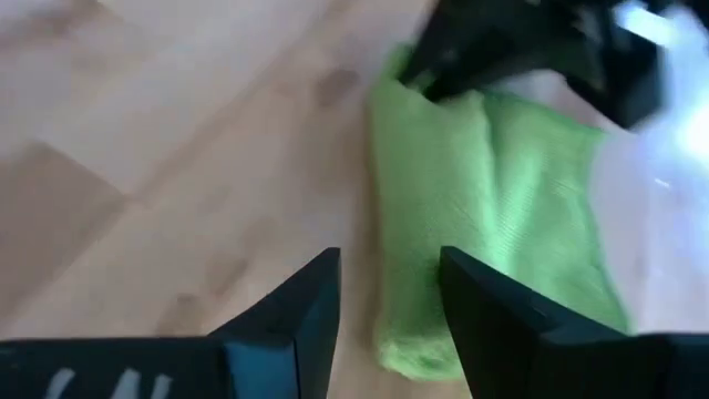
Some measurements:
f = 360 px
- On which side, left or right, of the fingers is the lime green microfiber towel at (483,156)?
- Right
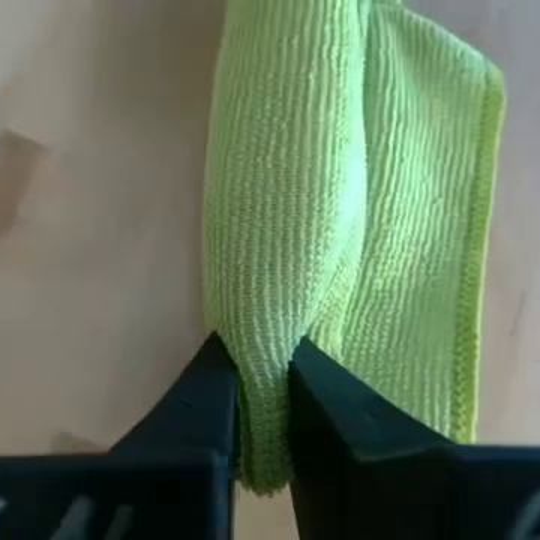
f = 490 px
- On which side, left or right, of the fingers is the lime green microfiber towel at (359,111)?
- Right
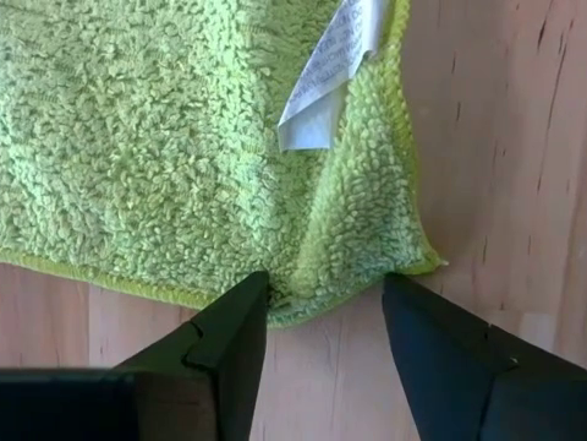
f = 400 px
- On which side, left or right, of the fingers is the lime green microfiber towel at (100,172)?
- Left
